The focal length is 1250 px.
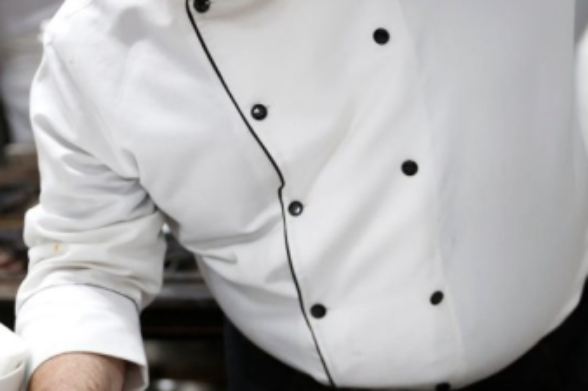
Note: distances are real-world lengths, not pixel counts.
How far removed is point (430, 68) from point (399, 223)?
0.22 metres

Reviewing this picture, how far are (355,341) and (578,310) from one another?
17.4 inches

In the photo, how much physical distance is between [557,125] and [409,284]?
0.33m

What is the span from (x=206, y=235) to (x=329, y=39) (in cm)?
35

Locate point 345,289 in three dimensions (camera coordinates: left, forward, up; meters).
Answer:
(-0.07, 1.82, -0.14)

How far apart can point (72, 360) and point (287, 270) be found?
37 cm

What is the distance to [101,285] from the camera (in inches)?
70.9

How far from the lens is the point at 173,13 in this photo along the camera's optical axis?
178cm

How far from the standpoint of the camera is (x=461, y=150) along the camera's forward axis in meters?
1.79

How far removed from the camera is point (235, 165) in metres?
1.80

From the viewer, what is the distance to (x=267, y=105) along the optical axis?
5.79 feet

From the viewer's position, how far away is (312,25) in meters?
1.76

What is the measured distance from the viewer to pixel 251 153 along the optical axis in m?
1.80

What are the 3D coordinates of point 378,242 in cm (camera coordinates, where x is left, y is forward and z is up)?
(-12, 179, -7)

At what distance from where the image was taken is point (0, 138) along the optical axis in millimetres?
5149

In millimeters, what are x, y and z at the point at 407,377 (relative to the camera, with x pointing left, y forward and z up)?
(-166, 1835, -266)

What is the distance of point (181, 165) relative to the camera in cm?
181

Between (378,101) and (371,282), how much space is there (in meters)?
0.26
